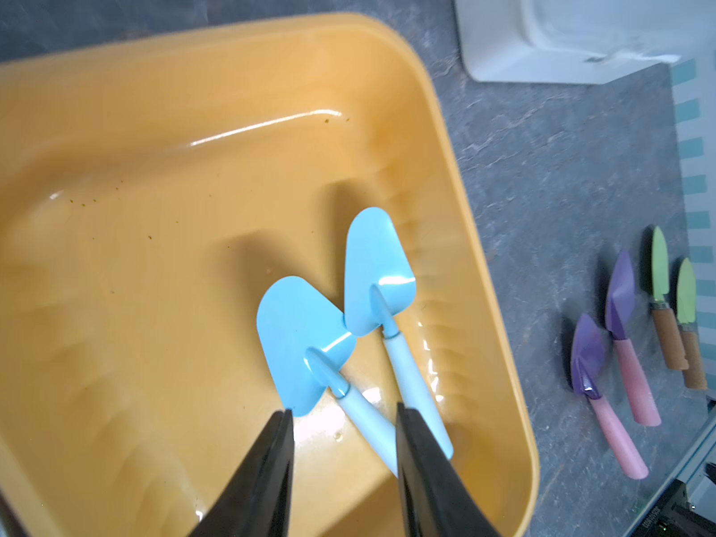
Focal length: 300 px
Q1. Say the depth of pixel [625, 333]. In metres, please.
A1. I'd say 0.45 m.

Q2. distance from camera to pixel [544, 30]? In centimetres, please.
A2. Maybe 23 cm.

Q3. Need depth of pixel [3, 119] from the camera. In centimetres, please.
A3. It's 10 cm away.

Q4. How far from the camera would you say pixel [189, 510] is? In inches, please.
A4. Maybe 7 in.

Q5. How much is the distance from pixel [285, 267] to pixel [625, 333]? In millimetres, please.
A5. Just about 500 mm.

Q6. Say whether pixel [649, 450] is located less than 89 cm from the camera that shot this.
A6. yes

